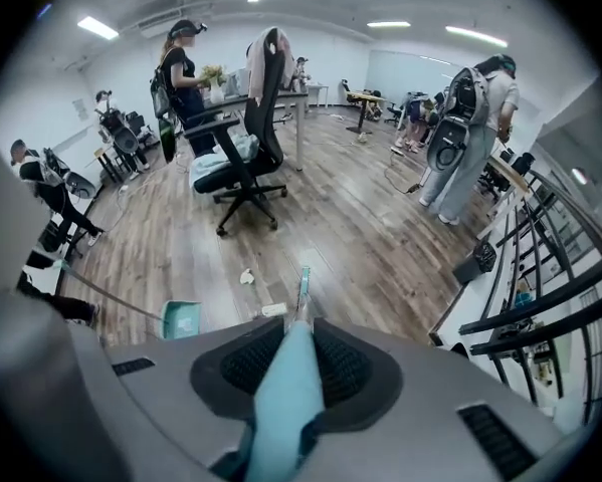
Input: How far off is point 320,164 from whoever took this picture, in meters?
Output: Around 1.667 m
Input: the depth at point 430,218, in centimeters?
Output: Around 122.7 cm
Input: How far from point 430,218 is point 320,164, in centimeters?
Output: Around 132.8 cm
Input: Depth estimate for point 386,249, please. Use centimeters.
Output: Around 101.7 cm
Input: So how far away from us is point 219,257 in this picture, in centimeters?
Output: Around 96.0 cm
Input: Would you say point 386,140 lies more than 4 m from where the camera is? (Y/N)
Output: N
